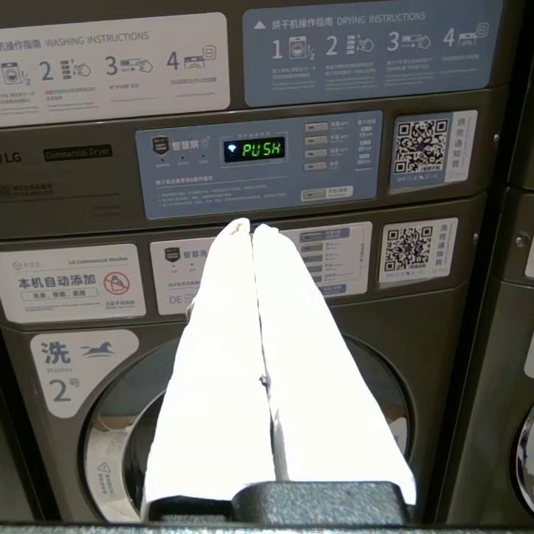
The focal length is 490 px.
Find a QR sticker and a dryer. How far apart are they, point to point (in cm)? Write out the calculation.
QR sticker: at (422, 134), depth ~ 57.4 cm
Dryer: at (92, 294), depth ~ 63.0 cm
Gap across the image ~ 44.4 cm
Depth gap = 63.0 - 57.4 = 5.6 cm
Distance = sqrt(gap across the image**2 + depth gap**2) = sqrt(44.4**2 + 5.6**2) = 44.8 cm
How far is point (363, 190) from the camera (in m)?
0.593
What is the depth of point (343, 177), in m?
0.582
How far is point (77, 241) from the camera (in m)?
0.597
